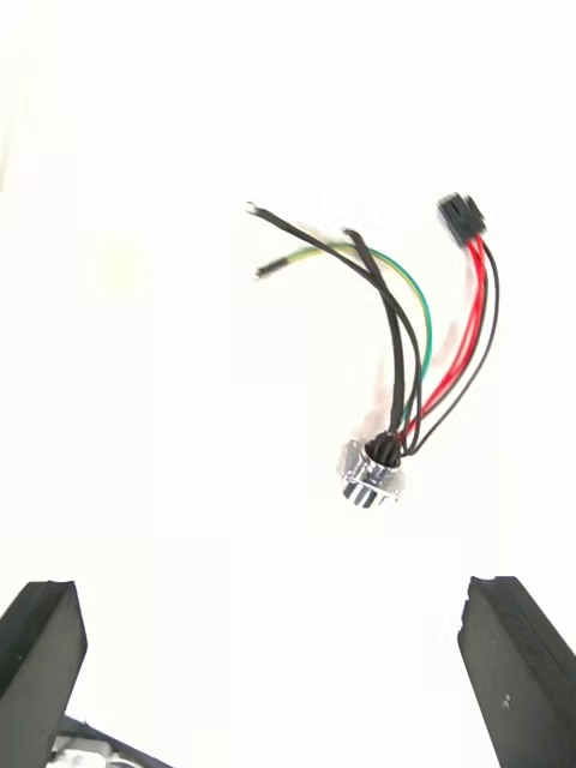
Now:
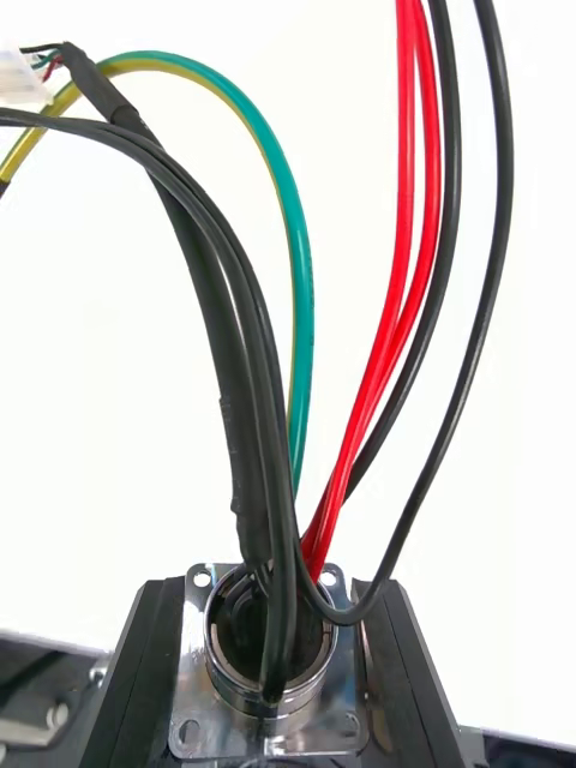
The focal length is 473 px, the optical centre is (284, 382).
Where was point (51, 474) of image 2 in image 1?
[104, 557]
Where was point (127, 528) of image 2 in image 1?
[151, 614]
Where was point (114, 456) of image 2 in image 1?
[158, 555]
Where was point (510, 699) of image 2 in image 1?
out of view
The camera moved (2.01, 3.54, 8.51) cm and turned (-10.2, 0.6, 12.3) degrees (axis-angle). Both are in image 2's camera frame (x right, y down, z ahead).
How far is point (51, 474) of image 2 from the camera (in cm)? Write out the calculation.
Match in image 1: (104, 557)
Lens distortion: small
Without the rotation = (104, 557) rotated by (10.2, -0.6, -12.3) degrees = (139, 500)
Disparity in x = 139 − 51 = 88 px
Pixels from centre = 139 − 284 = -145 px
Depth = (focal length × move right − pixels from centre × move ahead) ÷ disparity = (473 × 2.01 − (-145) × 8.51) ÷ 88 = (950.73 − (-1233.95)) ÷ 88 = 2184.68 ÷ 88 = 24.8 cm
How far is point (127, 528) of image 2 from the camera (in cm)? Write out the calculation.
Match in image 1: (151, 614)
Lens distortion: small
Without the rotation = (151, 614) rotated by (10.2, -0.6, -12.3) degrees = (196, 539)
Disparity in x = 196 − 127 = 69 px
Pixels from centre = 196 − 284 = -88 px
Depth = (focal length × move right − pixels from centre × move ahead) ÷ disparity = (473 × 2.01 − (-88) × 8.51) ÷ 69 = (950.73 − (-748.88)) ÷ 69 = 1699.61 ÷ 69 = 24.6 cm
